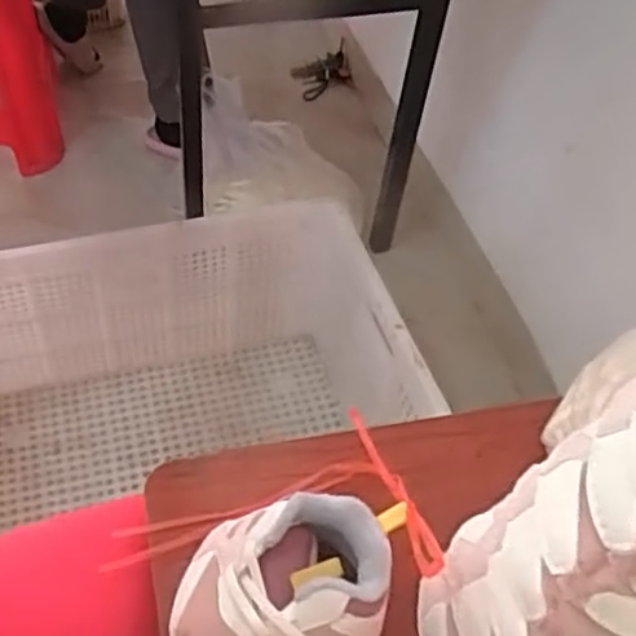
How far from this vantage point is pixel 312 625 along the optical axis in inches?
17.69

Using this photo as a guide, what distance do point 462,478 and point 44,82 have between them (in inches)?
47.10

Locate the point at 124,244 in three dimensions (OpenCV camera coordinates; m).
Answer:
(-0.263, -0.099, 1.013)

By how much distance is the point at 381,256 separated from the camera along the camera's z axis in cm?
155.6

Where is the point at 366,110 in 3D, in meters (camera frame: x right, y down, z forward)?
(0.109, -0.496, 1.828)

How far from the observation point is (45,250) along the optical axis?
38.42 inches

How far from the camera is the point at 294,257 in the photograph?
1117mm

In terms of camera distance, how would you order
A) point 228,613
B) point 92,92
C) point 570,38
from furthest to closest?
point 92,92 > point 570,38 > point 228,613

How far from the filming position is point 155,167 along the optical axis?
1523 millimetres

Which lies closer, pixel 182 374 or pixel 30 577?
pixel 30 577

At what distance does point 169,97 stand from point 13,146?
13.15 inches

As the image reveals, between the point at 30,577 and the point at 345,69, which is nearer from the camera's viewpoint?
the point at 30,577

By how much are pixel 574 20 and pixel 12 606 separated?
50.35 inches

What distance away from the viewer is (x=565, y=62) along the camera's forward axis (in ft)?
4.606

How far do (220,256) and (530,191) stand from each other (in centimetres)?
70.8

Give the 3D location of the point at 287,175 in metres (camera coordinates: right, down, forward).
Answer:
(-0.060, -0.267, 1.415)

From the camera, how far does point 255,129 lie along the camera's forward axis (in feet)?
4.396

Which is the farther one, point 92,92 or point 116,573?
point 92,92

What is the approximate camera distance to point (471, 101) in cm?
148.7

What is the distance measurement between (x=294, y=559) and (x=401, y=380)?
48.6cm

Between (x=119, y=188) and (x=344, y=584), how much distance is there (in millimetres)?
1201

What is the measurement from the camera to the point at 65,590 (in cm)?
49.5

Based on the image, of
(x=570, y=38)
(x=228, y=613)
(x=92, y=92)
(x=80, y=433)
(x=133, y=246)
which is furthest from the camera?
(x=92, y=92)
